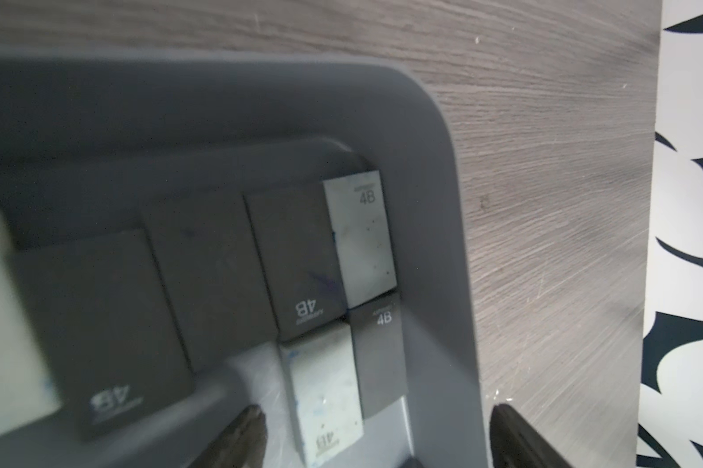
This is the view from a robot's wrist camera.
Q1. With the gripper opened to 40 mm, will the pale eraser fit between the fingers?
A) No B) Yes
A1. B

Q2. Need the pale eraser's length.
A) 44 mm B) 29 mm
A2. A

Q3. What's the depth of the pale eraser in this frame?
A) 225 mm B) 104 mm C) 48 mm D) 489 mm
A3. B

